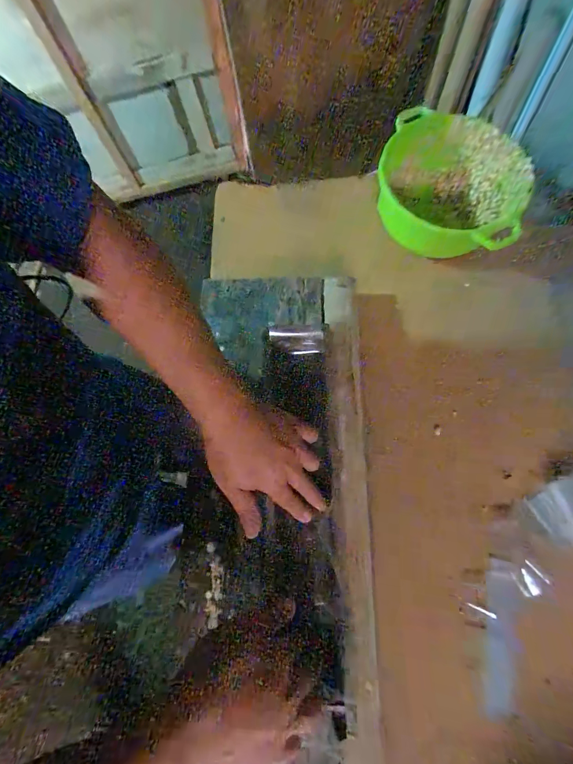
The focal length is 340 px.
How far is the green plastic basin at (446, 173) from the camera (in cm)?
53.3
